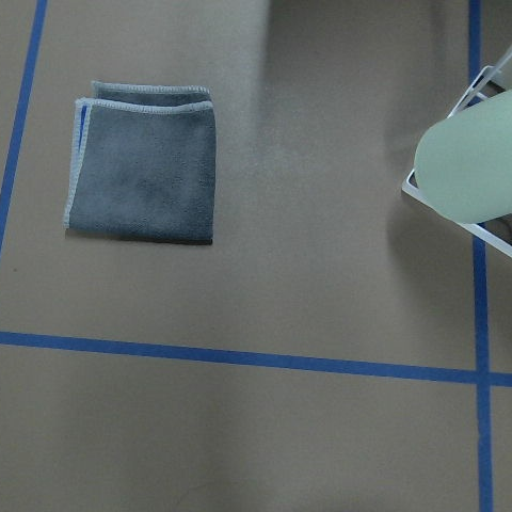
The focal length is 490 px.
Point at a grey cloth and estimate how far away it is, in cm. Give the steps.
Location: (143, 157)
Opposite edges: (137, 237), (146, 87)
Apparent size = sqrt((146 - 137)^2 + (237 - 87)^2) = 150 px
Real size ≈ 13.5 cm
Depth = focal length * real size / apparent size = 490 * 13.5 / 150 = 44.1 cm
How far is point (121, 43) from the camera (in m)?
0.455
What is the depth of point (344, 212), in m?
0.410
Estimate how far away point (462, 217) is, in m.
0.335
